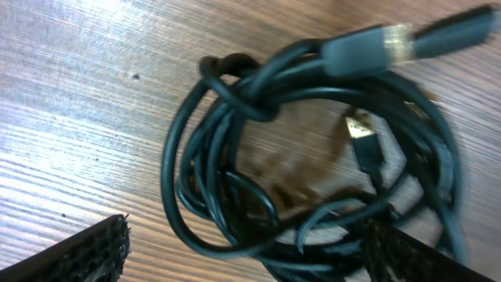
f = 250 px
* **move to the knot in tool frame (millimeters; count right and up and forward as positive):** (-5, 53, 52)
